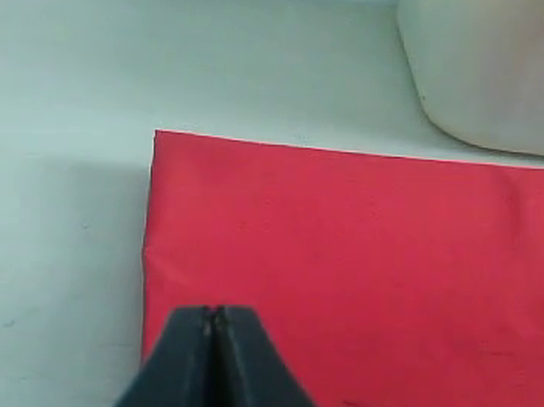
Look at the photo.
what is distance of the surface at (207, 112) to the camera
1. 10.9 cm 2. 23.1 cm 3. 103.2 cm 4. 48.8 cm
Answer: 4
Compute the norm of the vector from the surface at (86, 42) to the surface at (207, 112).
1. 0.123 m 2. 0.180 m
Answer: 1
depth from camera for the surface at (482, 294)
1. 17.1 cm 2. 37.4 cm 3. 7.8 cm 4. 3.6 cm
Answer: 2
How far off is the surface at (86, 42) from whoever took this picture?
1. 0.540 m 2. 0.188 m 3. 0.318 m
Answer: 1
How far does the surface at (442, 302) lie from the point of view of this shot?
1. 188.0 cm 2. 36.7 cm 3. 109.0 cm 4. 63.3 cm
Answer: 2
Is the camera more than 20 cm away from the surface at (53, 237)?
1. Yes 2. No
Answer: 1
